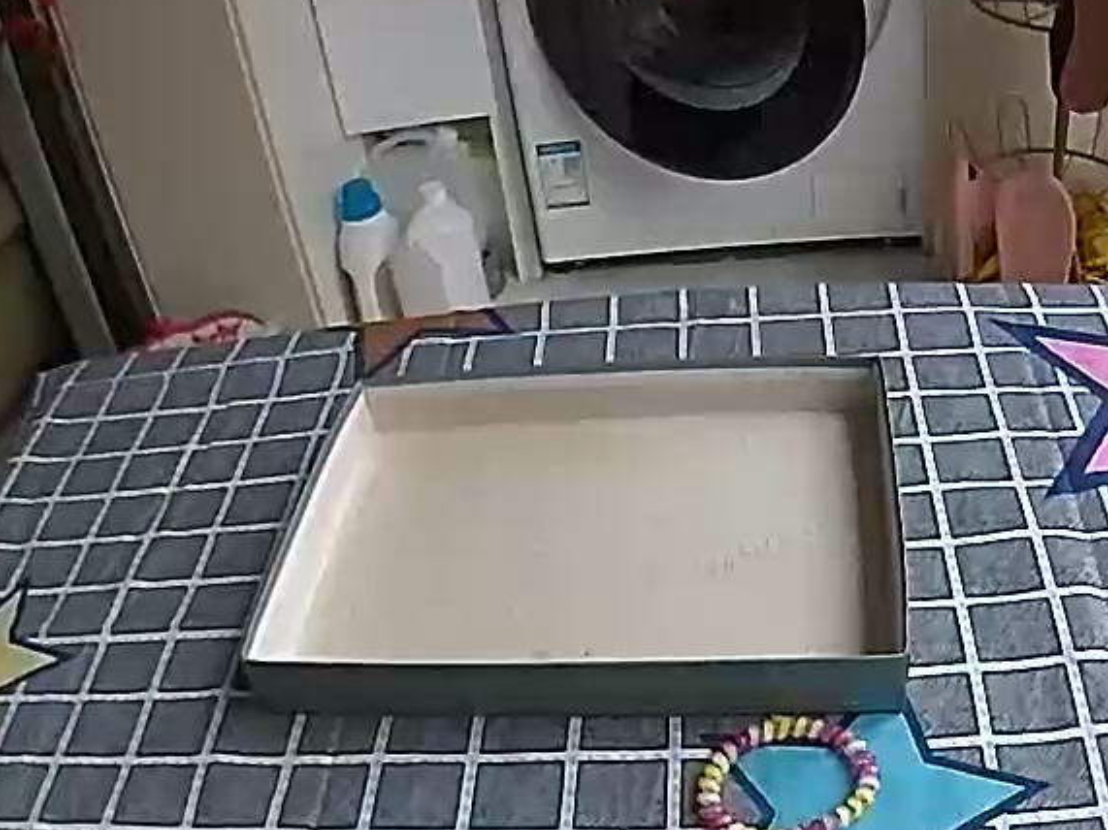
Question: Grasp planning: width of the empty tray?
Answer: 304mm

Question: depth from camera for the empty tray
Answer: 492mm

